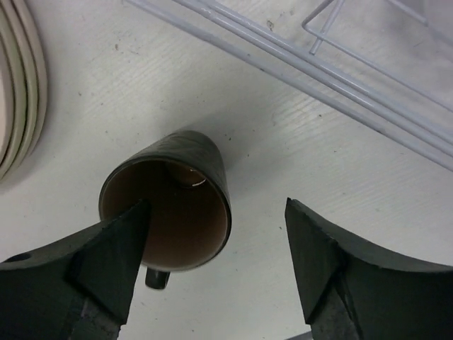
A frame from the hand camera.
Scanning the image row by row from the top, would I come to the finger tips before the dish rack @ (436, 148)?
No
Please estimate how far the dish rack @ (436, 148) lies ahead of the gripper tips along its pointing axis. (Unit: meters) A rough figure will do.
0.06 meters
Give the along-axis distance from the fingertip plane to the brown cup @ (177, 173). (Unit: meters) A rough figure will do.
0.06 meters
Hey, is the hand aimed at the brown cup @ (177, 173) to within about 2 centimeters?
No
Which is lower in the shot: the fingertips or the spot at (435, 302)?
The spot at (435, 302)
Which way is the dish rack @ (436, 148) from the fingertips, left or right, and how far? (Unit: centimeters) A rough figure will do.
16 centimeters to the right
